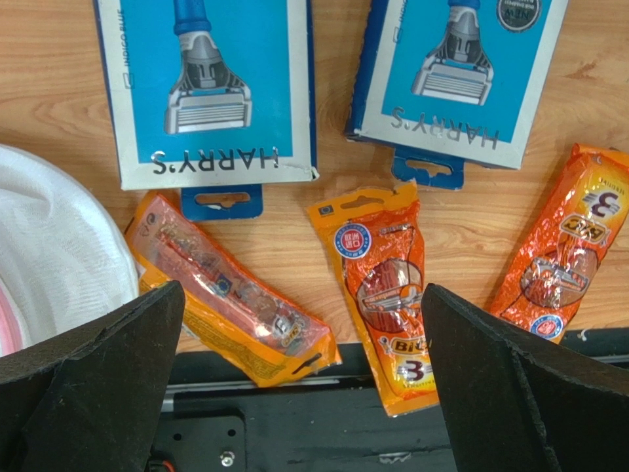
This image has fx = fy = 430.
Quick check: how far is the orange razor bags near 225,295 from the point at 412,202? The distance is about 13.6 cm.
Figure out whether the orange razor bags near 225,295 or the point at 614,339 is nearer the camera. The orange razor bags near 225,295, I think.
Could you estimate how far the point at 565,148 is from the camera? About 32.1 cm.
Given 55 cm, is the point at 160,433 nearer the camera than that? yes
